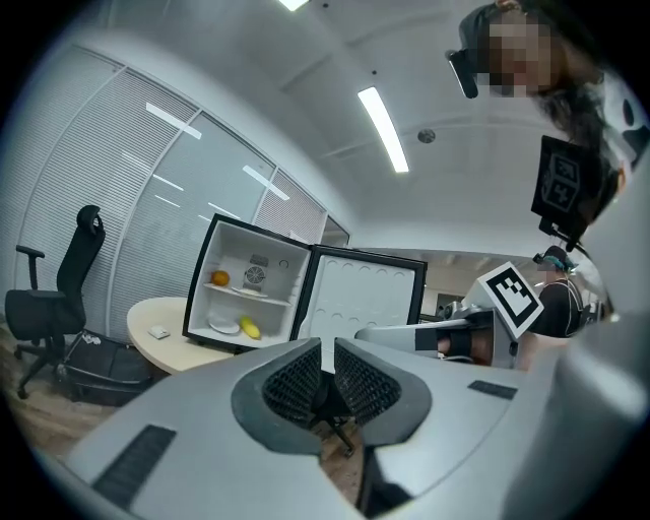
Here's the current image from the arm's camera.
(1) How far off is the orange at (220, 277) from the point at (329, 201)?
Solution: 230cm.
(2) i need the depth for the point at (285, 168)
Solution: 180cm.
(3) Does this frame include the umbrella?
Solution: No.
